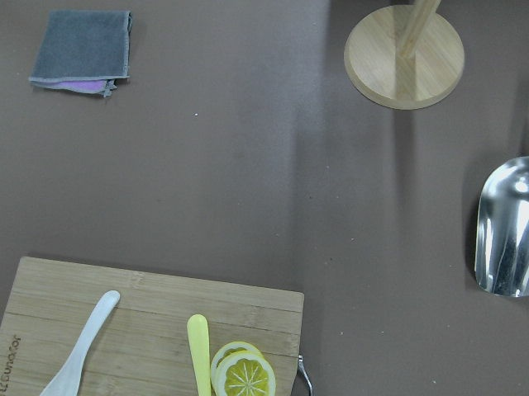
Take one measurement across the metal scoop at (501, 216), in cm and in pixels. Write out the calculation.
Actual size ≈ 13.7 cm
Edge pixels: (501, 166), (501, 294)
Apparent size = 294 - 166 = 128 px
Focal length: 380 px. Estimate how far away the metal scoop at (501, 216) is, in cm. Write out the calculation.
Depth = focal length · actual size / apparent size = 380 · 13.7 / 128 = 40.7 cm
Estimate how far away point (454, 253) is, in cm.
42.5
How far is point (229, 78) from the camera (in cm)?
50.7
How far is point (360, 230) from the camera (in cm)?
44.0
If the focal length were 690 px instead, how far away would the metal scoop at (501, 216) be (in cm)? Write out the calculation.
Depth = focal length · actual size / apparent size = 690 · 13.7 / 128 = 73.9 cm
